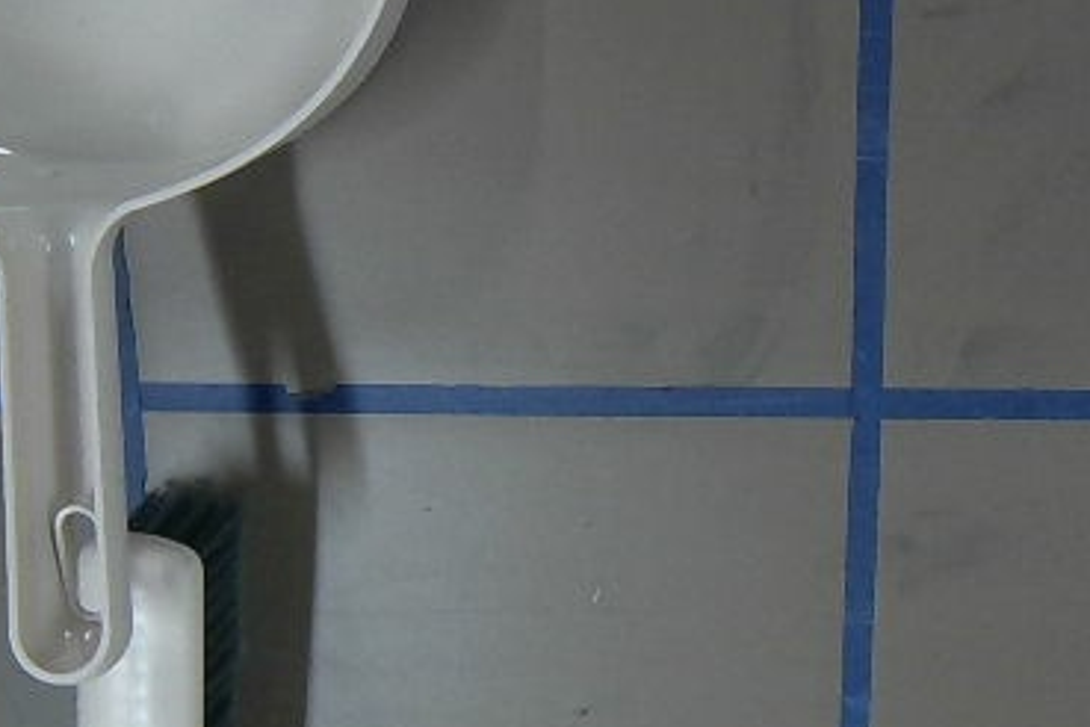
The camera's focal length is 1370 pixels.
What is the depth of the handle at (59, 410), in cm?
37.3
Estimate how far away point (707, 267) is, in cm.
43.1
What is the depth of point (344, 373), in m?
0.447
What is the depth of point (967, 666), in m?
0.454
